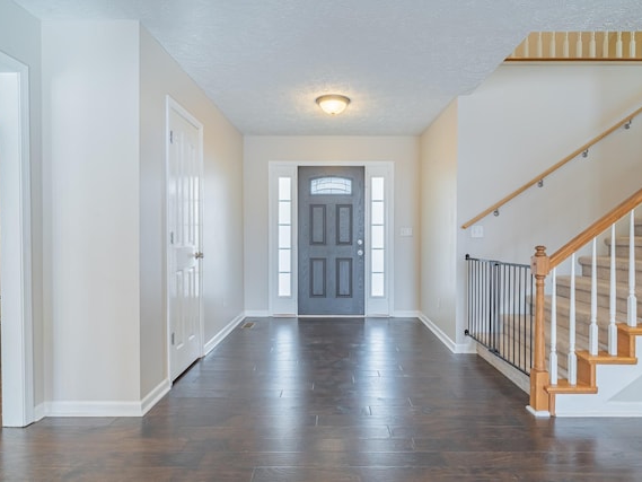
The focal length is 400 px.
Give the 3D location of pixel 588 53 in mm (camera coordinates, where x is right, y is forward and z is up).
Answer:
(2705, 4022, 1893)

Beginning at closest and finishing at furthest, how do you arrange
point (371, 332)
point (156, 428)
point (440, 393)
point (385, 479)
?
point (385, 479), point (156, 428), point (440, 393), point (371, 332)

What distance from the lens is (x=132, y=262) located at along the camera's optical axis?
251 centimetres

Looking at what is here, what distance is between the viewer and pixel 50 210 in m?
2.52

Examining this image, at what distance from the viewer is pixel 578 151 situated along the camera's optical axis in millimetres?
3723

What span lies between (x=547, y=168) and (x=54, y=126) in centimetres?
403

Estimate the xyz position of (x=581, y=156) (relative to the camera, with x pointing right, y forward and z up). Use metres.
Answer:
(2.49, 3.80, 0.81)

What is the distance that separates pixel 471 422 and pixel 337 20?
2.54 metres

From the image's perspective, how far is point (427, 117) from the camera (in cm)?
454

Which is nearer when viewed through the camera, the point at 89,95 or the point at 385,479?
the point at 385,479

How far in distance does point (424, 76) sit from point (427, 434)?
2.69 m

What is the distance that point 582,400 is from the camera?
242cm

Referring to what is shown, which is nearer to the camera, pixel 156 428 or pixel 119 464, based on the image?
pixel 119 464

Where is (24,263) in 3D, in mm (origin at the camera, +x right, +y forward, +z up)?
(-1710, 2383, -130)

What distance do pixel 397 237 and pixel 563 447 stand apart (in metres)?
3.58

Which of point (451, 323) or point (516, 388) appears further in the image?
point (451, 323)

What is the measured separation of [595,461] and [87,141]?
3295 millimetres

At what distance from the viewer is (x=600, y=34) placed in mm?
4030

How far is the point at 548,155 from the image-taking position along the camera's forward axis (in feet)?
12.6

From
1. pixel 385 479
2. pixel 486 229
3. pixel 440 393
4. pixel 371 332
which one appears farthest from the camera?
pixel 371 332

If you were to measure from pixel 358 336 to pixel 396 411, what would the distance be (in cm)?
191

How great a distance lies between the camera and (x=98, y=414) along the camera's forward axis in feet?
8.30

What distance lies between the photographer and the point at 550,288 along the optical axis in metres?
3.79
